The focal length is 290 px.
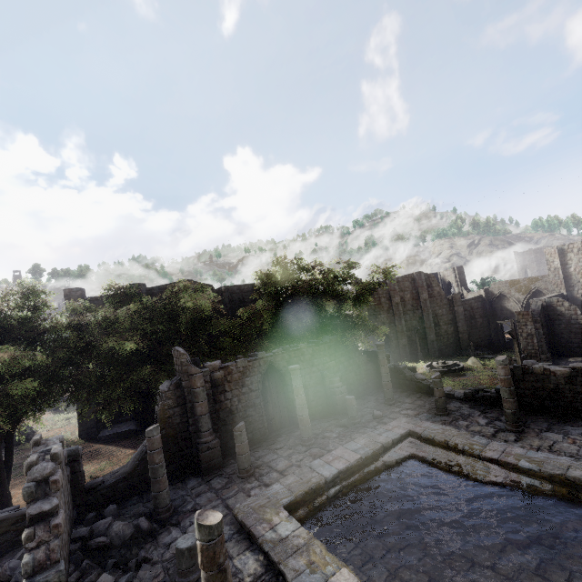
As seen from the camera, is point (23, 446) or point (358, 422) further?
point (23, 446)

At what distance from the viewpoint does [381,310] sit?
41562 mm

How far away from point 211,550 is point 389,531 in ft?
21.1

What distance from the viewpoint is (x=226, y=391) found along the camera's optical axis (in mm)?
15500

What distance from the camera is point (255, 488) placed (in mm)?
11852

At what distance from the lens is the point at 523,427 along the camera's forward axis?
1311cm

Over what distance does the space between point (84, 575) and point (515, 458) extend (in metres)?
14.6

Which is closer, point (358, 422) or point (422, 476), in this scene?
point (422, 476)

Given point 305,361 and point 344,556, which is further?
point 305,361

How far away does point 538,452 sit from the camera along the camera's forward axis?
1095cm

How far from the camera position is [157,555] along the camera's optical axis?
30.1 ft

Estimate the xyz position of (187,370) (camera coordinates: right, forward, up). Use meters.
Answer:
(-5.04, 14.22, -3.89)

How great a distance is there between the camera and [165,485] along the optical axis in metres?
11.1

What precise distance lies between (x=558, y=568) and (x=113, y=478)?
15.1 meters

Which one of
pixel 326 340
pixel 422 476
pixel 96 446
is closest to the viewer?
pixel 422 476

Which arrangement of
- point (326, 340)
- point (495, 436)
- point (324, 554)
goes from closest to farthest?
point (324, 554) < point (495, 436) < point (326, 340)

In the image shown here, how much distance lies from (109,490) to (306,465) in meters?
8.36

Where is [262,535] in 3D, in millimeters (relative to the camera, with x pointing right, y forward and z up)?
(-884, 8977, -7532)

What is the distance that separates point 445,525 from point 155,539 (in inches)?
372

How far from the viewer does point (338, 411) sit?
1845 centimetres

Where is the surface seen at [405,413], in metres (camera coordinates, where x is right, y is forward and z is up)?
(6.73, 17.17, -7.22)

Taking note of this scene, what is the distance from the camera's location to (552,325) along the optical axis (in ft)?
101

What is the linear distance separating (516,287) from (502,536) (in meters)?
41.8
